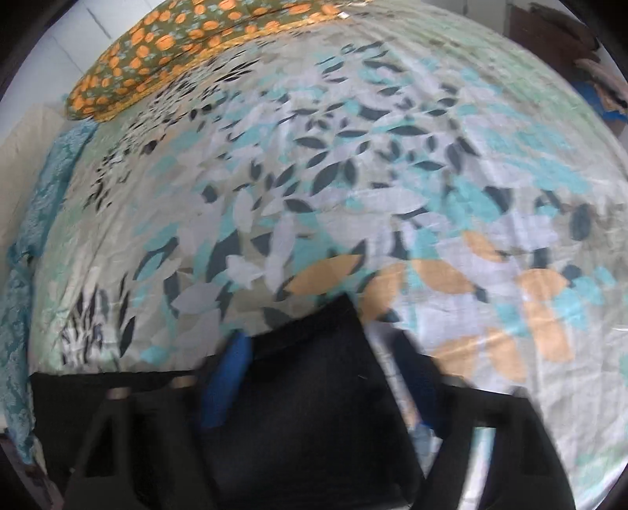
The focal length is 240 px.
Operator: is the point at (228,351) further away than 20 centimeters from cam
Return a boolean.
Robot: false
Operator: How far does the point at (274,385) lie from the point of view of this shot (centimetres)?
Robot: approximately 11.9 centimeters
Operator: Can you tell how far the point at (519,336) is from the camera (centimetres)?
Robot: approximately 10.1 centimeters
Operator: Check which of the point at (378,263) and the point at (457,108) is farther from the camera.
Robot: the point at (457,108)
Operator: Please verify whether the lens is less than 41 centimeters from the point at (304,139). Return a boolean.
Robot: true
